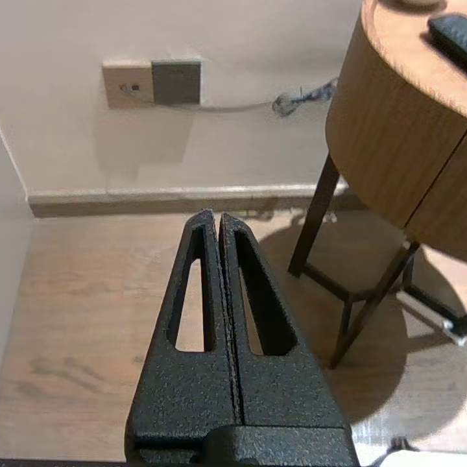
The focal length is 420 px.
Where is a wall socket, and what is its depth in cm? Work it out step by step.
Pixel: (163, 82)
Edges: (105, 85), (200, 83)
Apparent span = sqrt((200 - 105)**2 + (85 - 83)**2) = 95 px
Actual span ~ 18.9 cm
Depth = focal length * actual span / apparent span = 420 * 18.9 / 95 = 83.6 cm
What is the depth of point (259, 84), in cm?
84.4
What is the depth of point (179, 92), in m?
0.853
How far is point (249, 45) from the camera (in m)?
0.772
